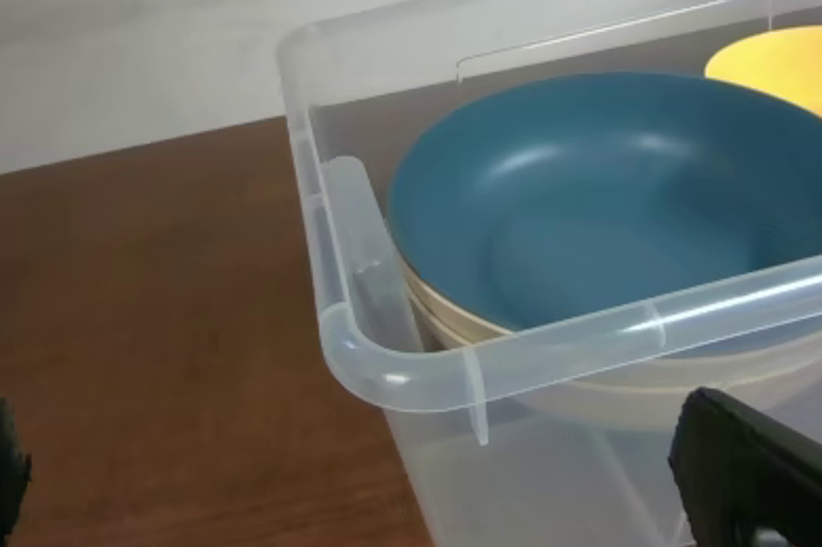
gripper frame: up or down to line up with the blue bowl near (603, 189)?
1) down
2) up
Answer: 1
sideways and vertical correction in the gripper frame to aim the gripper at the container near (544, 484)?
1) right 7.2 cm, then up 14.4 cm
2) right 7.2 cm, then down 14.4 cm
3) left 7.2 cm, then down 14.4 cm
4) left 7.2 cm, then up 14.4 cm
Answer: 2
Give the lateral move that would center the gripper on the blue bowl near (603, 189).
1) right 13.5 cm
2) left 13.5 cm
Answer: 1
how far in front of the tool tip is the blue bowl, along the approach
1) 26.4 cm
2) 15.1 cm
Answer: 1
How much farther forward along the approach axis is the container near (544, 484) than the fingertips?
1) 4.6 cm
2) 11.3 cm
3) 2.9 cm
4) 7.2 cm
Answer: 2
